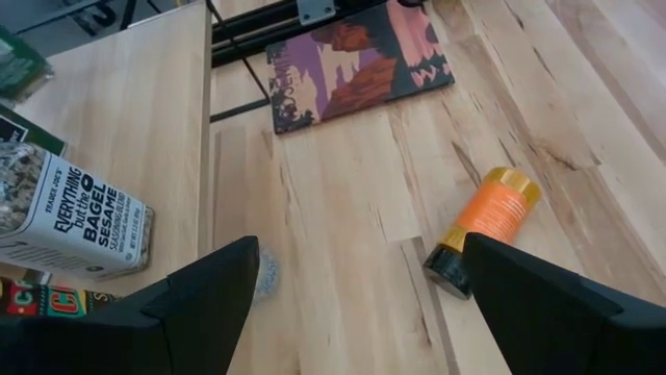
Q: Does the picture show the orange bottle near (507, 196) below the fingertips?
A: nope
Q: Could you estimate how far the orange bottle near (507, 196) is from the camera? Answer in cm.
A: 27.1 cm
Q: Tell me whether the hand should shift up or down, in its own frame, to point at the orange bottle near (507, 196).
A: down
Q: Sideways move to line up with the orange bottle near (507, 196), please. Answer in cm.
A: right by 12.8 cm
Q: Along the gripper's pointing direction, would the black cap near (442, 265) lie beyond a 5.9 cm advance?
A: yep
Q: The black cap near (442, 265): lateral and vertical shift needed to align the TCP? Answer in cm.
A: right by 7.3 cm, down by 8.9 cm
